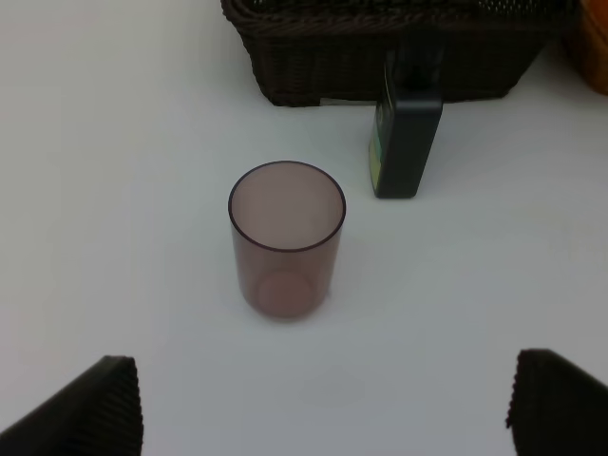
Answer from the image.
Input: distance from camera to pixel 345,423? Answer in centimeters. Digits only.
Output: 36.1
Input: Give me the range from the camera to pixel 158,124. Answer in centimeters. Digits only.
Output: 52.3
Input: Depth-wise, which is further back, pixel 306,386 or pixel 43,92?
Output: pixel 43,92
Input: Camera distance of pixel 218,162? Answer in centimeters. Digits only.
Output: 49.6
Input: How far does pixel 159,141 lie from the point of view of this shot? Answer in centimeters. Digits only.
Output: 51.0
